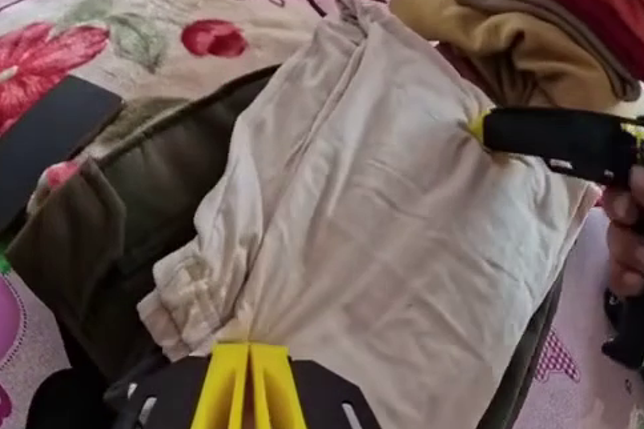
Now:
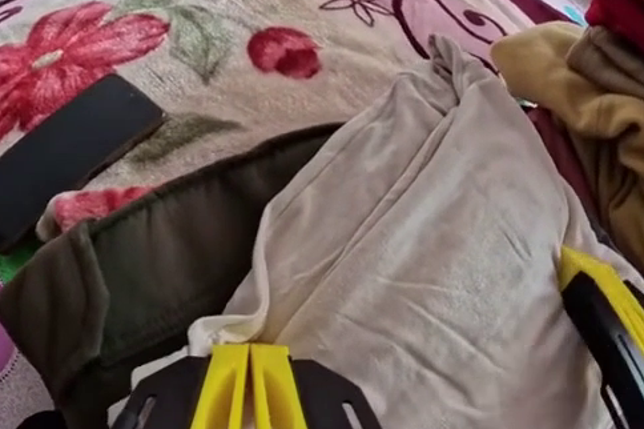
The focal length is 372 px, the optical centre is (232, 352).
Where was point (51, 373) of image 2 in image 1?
[76, 289]
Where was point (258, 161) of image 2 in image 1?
[221, 100]
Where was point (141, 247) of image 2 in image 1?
[141, 172]
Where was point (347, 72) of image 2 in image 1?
[271, 46]
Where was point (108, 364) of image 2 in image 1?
[127, 272]
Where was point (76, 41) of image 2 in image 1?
[28, 57]
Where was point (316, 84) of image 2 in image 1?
[246, 59]
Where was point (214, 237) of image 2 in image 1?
[198, 158]
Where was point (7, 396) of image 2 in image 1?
[19, 369]
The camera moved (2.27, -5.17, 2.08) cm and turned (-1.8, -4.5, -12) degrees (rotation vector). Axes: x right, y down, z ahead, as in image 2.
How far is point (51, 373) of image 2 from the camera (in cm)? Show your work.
In image 1: (76, 289)
Lens distortion: too large to triangulate
Depth: about 14.2 cm
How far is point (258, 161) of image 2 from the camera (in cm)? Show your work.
In image 1: (221, 100)
Lens distortion: too large to triangulate
Depth: about 13.3 cm
